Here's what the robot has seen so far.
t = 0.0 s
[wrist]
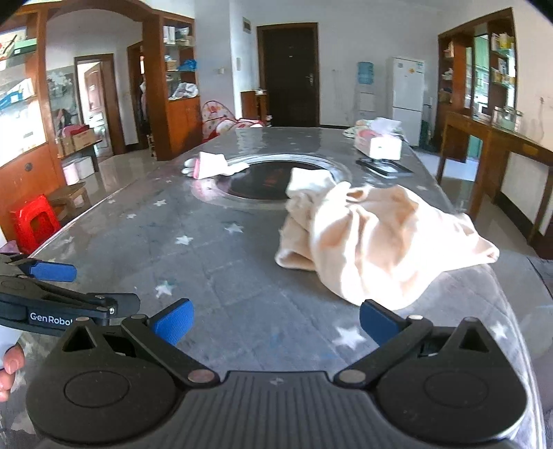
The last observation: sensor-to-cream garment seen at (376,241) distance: 0.24 meters
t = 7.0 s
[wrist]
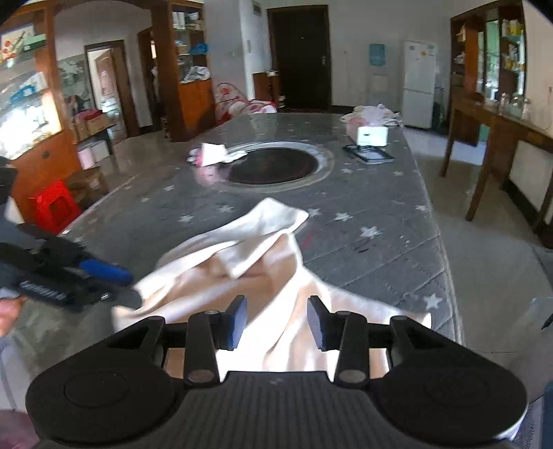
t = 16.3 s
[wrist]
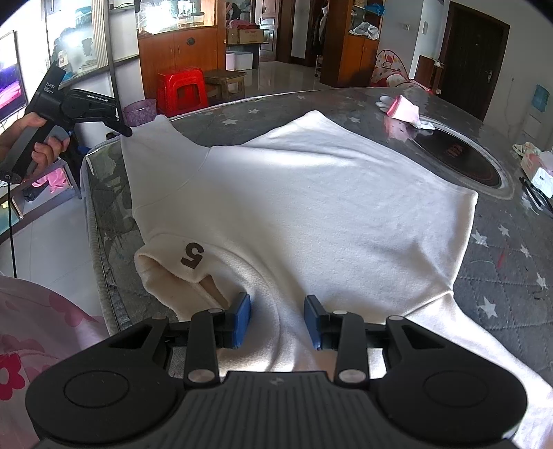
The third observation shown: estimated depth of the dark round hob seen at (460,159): 0.37 meters
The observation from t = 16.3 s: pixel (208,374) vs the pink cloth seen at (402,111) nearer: Pixel (208,374)
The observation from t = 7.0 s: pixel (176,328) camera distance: 0.09 meters
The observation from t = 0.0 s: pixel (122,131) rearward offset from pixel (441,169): 1.71 meters
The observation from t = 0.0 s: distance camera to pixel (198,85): 3.14 meters
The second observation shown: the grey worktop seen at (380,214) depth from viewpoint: 0.37 meters
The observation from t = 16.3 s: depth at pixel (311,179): 0.27 meters
